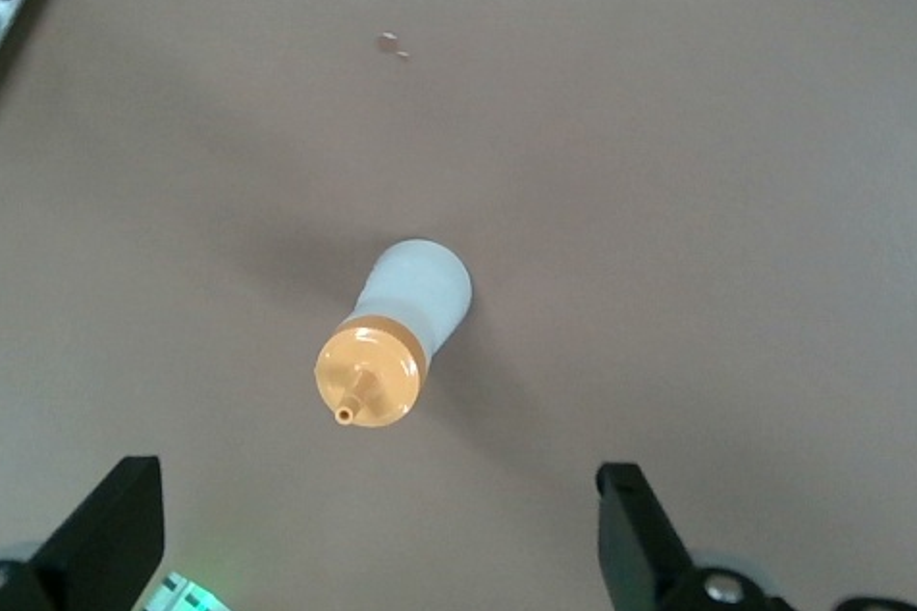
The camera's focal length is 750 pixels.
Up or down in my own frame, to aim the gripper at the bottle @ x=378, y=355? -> down
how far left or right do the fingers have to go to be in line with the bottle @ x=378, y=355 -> 0.6in left
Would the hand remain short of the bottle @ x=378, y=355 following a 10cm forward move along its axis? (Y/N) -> Y
